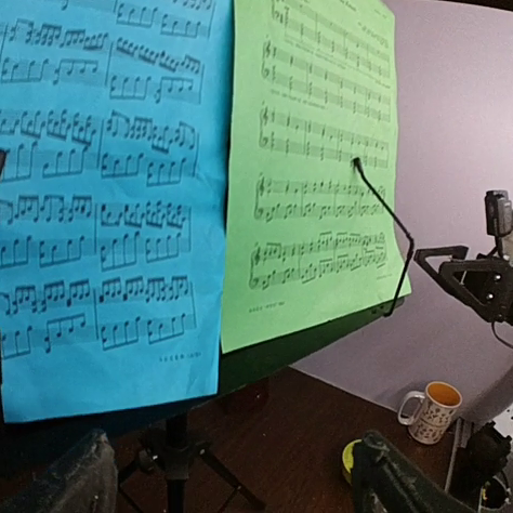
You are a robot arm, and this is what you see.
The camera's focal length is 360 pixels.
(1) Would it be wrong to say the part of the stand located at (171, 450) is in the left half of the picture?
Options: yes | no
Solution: no
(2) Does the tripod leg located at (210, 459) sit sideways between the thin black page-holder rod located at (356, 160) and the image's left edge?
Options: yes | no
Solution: yes
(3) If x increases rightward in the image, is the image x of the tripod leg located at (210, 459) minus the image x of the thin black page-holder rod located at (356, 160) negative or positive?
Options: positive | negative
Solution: negative
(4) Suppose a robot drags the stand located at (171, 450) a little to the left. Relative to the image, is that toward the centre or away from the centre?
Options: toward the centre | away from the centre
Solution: away from the centre
